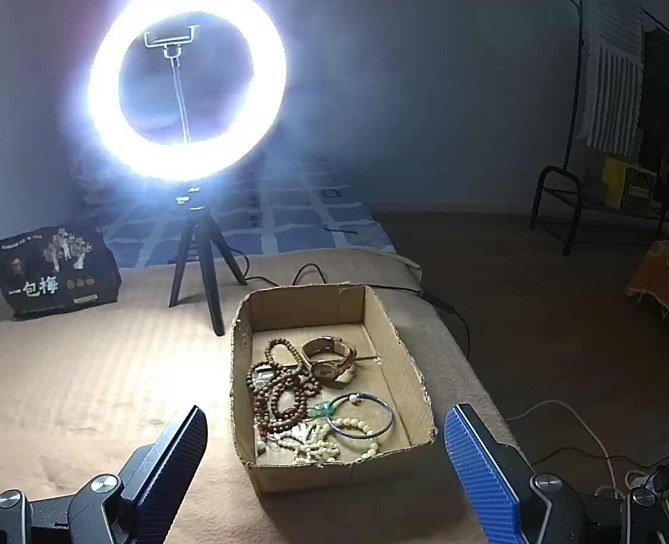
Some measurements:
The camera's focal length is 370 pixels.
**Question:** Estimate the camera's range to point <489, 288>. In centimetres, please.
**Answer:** The depth is 126.9 centimetres.

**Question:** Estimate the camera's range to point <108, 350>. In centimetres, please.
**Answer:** The depth is 45.2 centimetres.

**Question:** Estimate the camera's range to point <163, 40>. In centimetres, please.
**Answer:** The depth is 34.9 centimetres.

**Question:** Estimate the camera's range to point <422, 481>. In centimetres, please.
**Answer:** The depth is 30.1 centimetres.

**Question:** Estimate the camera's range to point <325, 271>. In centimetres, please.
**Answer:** The depth is 65.5 centimetres.

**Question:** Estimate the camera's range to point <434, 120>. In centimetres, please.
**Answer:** The depth is 166.5 centimetres.

